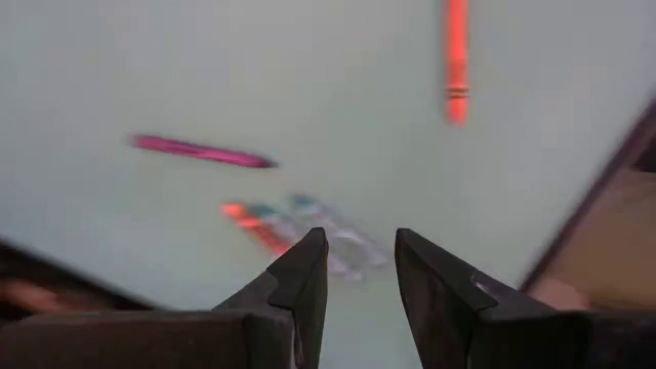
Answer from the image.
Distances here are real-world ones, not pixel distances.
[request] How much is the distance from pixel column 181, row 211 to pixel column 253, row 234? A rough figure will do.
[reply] approx. 48mm
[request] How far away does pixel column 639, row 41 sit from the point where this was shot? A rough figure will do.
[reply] approx. 209mm
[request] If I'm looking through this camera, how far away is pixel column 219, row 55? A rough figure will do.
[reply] approx. 196mm
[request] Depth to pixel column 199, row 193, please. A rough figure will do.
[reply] approx. 213mm
